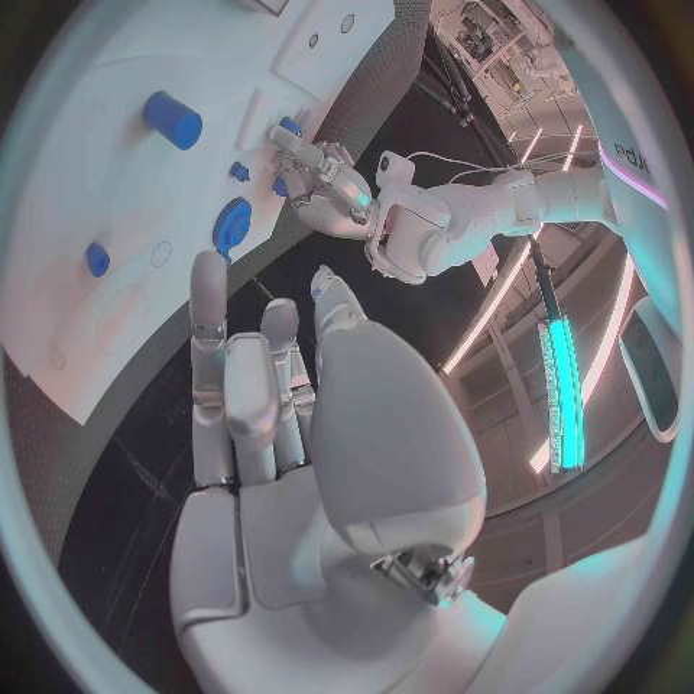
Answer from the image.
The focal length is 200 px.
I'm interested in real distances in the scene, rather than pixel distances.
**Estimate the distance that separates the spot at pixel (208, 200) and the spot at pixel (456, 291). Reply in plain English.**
The distance from the spot at pixel (208, 200) to the spot at pixel (456, 291) is 1255 mm.

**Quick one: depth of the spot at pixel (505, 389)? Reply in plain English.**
The z-distance from the camera to the spot at pixel (505, 389) is 2280 mm.

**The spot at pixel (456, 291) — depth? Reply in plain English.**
In camera coordinates, the spot at pixel (456, 291) has a depth of 1066 mm.

